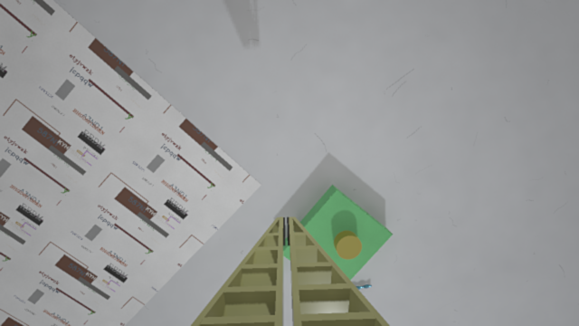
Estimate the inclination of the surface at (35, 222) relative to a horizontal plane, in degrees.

0

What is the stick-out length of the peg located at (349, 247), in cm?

0.8

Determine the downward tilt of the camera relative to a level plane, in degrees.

77

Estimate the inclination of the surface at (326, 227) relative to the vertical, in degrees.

90

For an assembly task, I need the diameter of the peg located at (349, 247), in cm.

2.0

